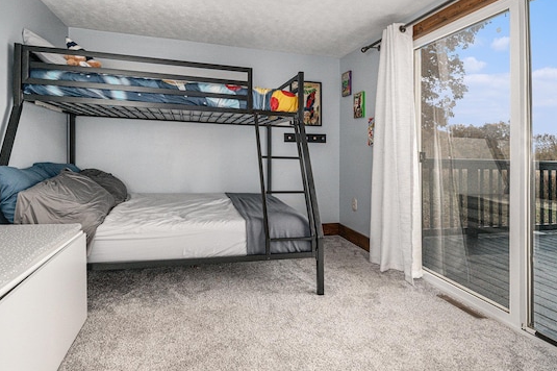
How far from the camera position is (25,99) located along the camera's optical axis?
2216mm

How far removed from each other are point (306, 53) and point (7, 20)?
2910mm

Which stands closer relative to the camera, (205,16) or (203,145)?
(205,16)

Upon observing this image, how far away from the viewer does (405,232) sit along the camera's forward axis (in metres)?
2.81

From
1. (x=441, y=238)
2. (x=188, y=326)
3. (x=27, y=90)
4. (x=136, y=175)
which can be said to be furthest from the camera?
(x=136, y=175)

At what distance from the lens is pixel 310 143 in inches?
163

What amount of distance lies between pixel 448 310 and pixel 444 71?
1785 millimetres

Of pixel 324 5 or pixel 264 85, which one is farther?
pixel 264 85

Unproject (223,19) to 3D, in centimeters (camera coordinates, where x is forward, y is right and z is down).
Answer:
(309, -51, -152)

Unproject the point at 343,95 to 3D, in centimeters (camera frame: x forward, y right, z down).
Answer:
(417, 79, -110)

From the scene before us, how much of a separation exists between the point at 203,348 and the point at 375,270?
5.92ft

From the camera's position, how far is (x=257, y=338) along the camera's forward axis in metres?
1.81

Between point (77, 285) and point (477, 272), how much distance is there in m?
2.59

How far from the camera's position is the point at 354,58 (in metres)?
3.93

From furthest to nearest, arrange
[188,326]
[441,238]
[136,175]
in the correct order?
[136,175] > [441,238] > [188,326]

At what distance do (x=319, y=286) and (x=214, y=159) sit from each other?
206 centimetres

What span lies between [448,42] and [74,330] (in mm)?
3174

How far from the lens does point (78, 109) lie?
2927 mm

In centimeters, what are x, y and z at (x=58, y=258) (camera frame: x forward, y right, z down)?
(146, -100, 33)

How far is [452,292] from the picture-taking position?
252 cm

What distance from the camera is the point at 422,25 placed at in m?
2.83

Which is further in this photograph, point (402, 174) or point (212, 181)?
point (212, 181)

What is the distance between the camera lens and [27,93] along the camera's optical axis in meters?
2.23
